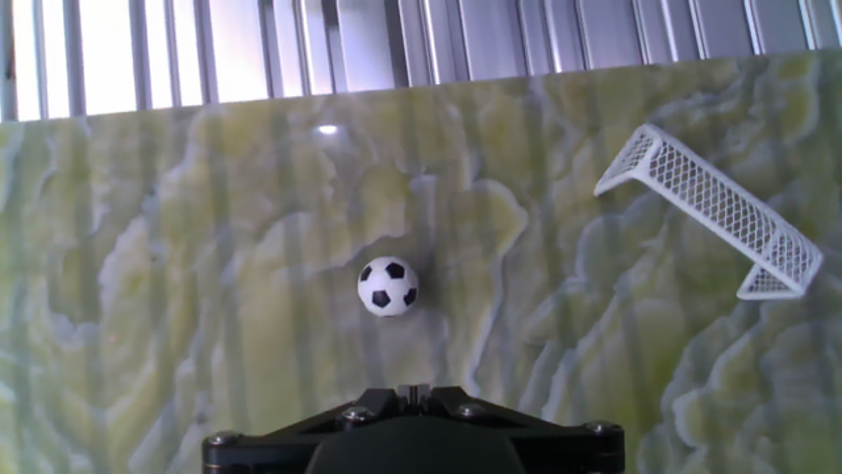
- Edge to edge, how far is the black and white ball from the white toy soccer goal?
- ~12.2 cm
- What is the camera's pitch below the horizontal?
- ~82°
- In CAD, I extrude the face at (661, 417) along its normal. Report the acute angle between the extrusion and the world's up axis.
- ~0°
